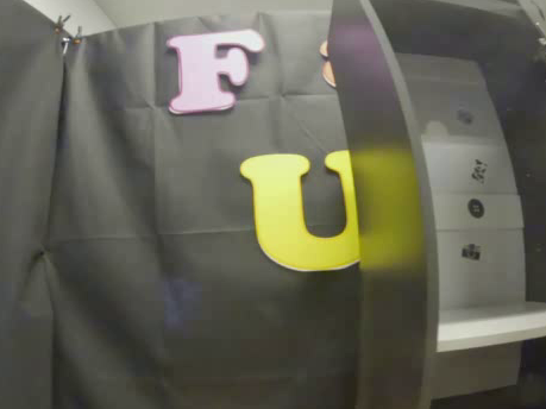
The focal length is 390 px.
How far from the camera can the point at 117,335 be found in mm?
865

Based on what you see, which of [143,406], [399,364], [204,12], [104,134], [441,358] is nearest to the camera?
[399,364]

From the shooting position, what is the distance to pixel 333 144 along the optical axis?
1010 mm

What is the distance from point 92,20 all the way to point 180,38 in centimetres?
166.1

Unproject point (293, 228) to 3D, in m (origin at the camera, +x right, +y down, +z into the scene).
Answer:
(0.051, 0.067, 0.936)

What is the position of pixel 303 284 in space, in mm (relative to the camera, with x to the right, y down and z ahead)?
(80, 218, 909)

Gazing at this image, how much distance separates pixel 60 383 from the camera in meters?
0.812

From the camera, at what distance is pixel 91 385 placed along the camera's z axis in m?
0.826

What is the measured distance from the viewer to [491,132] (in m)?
0.788

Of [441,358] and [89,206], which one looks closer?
[441,358]

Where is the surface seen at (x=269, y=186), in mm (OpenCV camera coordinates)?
(-8, -53, 968)

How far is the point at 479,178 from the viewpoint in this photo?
0.759 m

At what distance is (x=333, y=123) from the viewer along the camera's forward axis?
40.66 inches

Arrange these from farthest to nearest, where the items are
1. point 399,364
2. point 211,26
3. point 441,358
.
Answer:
point 211,26, point 441,358, point 399,364

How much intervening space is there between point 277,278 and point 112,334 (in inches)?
18.20

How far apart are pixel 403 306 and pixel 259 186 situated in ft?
1.826

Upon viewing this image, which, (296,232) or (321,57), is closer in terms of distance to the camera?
(296,232)

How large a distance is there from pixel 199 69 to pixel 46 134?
514 millimetres

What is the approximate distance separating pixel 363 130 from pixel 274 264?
43.4cm

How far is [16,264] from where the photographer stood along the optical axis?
767 millimetres

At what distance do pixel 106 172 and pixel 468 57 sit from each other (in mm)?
1024

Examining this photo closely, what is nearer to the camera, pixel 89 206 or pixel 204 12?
pixel 89 206

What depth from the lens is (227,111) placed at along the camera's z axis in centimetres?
104.6
